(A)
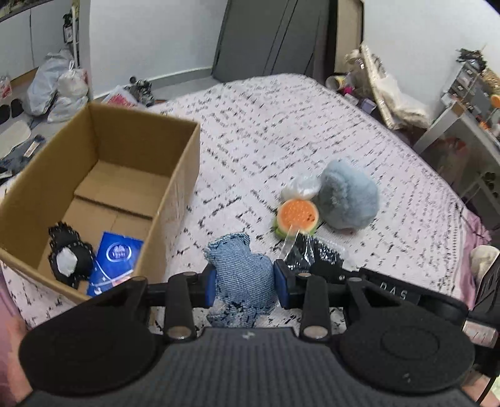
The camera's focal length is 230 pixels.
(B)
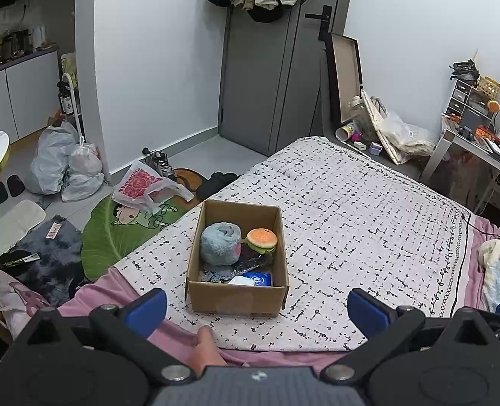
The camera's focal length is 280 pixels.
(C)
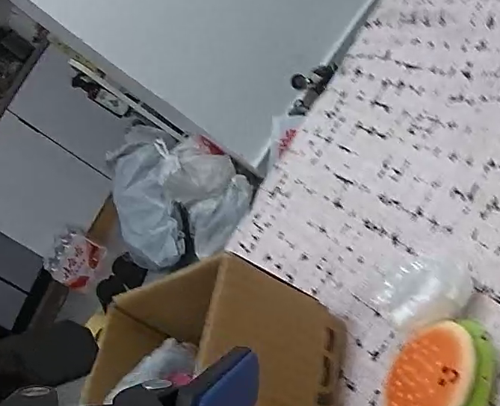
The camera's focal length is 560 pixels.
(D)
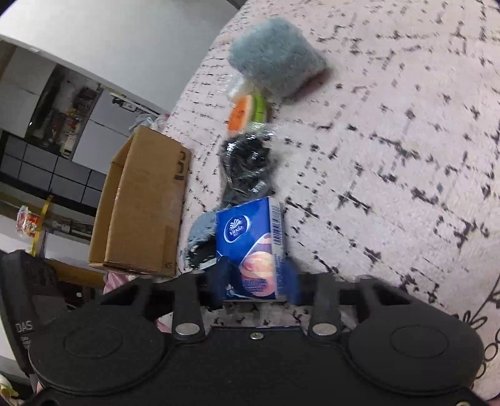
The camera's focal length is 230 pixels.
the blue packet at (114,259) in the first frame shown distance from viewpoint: 7.1 in.
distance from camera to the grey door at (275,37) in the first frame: 42.0 in.
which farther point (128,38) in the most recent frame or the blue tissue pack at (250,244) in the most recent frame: Point (128,38) in the most recent frame.
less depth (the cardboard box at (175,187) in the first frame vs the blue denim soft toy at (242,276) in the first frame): The blue denim soft toy.
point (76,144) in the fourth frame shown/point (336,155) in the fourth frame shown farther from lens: Point (76,144) in the fourth frame shown.
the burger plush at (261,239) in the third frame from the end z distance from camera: 19.6 in.
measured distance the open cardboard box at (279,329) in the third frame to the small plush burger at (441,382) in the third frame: 3.8 in.
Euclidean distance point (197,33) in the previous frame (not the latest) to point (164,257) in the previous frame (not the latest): 24.4 in.
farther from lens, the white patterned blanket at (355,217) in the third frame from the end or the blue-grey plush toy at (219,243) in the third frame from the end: The white patterned blanket.
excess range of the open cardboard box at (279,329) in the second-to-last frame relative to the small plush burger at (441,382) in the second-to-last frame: 2.8 in.
